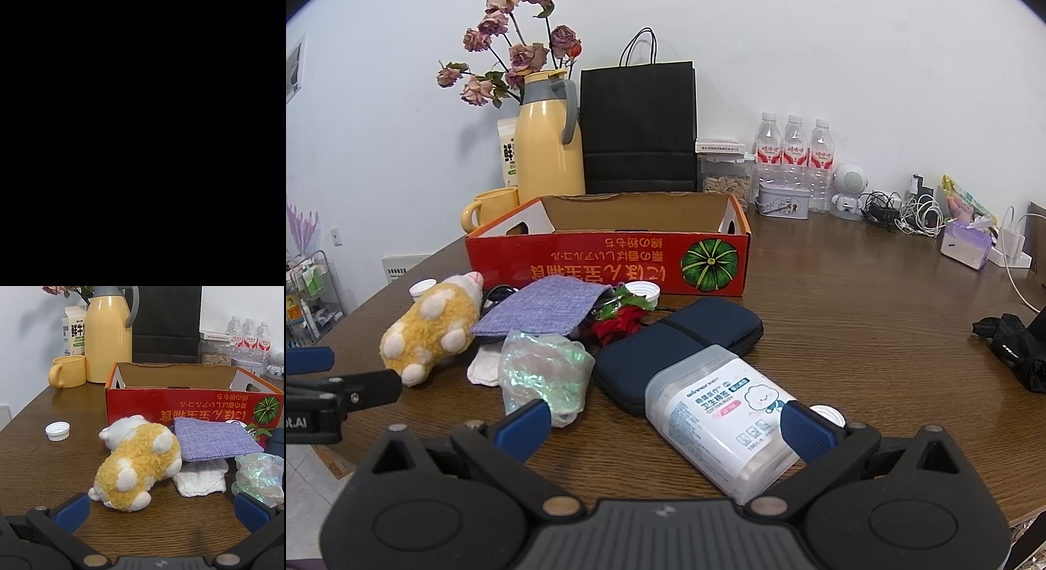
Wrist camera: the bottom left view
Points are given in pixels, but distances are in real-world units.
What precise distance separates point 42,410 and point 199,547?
42.0cm

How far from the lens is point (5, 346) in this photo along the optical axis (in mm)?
807

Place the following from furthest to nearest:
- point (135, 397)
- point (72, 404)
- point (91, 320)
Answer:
1. point (91, 320)
2. point (72, 404)
3. point (135, 397)

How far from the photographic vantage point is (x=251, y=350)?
761 mm

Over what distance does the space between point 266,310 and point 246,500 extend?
914mm

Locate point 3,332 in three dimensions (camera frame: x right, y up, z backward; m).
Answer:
(-0.602, 0.410, -0.779)

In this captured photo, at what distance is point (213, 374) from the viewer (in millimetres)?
562

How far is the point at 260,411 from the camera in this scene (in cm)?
37.0

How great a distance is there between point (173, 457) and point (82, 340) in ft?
1.861

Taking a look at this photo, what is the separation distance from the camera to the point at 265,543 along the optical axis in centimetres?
6.2

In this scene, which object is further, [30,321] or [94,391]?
[30,321]

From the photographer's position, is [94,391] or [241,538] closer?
[241,538]

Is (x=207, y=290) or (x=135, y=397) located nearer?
(x=135, y=397)

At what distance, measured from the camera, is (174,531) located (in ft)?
0.648

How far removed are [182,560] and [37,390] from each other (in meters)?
0.981

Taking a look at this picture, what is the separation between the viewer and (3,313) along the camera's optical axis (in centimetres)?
74.1

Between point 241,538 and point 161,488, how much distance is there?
106 millimetres

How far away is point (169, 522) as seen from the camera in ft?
0.681

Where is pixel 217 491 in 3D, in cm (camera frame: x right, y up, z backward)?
(8.6, -7.3, -24.4)

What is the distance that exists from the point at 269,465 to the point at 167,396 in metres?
0.196

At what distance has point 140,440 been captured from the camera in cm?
22.2

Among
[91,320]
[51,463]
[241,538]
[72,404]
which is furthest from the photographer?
[91,320]

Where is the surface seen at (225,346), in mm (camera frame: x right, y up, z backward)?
(269, 273, -680)
